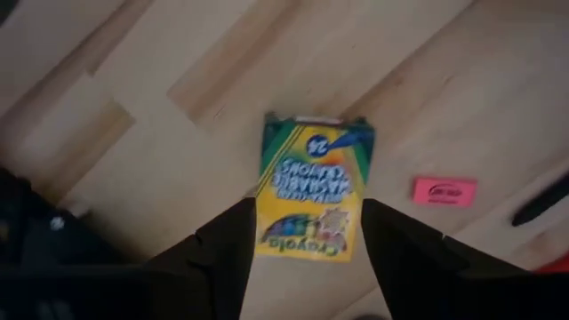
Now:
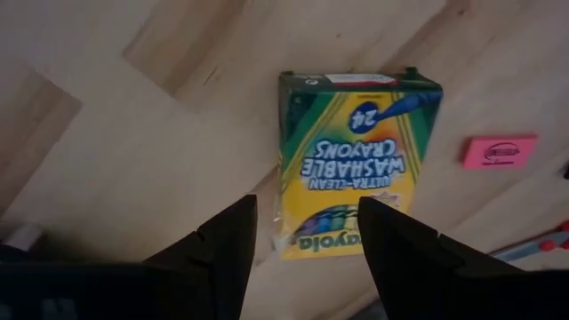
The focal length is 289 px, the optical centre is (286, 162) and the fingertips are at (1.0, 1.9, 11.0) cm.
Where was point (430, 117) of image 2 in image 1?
[369, 152]
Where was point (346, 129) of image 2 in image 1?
[304, 153]
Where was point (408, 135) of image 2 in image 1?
[353, 163]
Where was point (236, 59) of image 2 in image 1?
[237, 101]
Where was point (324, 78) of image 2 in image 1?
[293, 117]
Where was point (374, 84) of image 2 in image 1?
[326, 123]
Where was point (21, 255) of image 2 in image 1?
[74, 221]
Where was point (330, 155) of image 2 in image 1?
[293, 172]
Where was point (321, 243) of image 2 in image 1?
[286, 244]
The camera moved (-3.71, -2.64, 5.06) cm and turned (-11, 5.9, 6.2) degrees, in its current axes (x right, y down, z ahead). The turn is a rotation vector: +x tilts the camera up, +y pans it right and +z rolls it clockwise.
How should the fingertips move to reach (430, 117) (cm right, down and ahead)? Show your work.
Same point in image 1: (369, 152)
Lens distortion: small
Without the rotation = (369, 152) rotated by (11, -5.9, -6.2) degrees = (335, 89)
Parallax in x = 335 - 430 = -95 px
Pixels from centre = 335 - 286 = 49 px
Depth = (focal length * move right - pixels from centre * move ahead) / parallax = (289 * (-3.71) - 49 * 5.06) / (-95) = (-1072.19 - 247.94) / (-95) = -1320.13 / (-95) = 13.9 cm
Right of the camera = (x - centre x) * depth / focal length = (430 - 286) * 13.9 / 289 = 6.9 cm
Down from the camera = (y - centre y) * depth / focal length = (117 - 162) * 13.9 / 289 = -2.2 cm
Offset = (right, down, depth) - fingertips = (6.9, -2.2, 13.9) - (1.0, 1.9, 11.0) = (5.9, -4.1, 2.9) cm
Between the fingers? no
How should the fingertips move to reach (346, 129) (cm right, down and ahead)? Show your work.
Same point in image 1: (304, 153)
Lens distortion: small
Without the rotation = (304, 153) rotated by (11, -5.9, -6.2) degrees = (270, 96)
Parallax in x = 270 - 346 = -76 px
Pixels from centre = 270 - 286 = -16 px
Depth = (focal length * move right - pixels from centre * move ahead) / parallax = (289 * (-3.71) - (-16) * 5.06) / (-76) = (-1072.19 - (-80.96)) / (-76) = -991.23 / (-76) = 13.0 cm
Right of the camera = (x - centre x) * depth / focal length = (346 - 286) * 13.0 / 289 = 2.7 cm
Down from the camera = (y - centre y) * depth / focal length = (129 - 162) * 13.0 / 289 = -1.5 cm
Offset = (right, down, depth) - fingertips = (2.7, -1.5, 13.0) - (1.0, 1.9, 11.0) = (1.7, -3.4, 2.0) cm
Between the fingers? no
